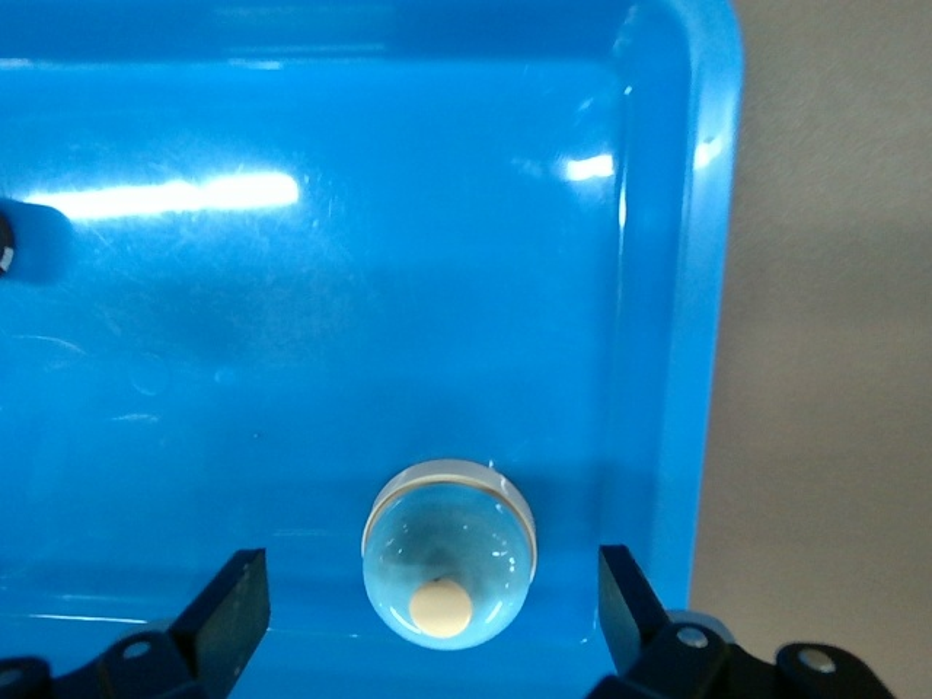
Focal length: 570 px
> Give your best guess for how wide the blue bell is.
0.060 m.
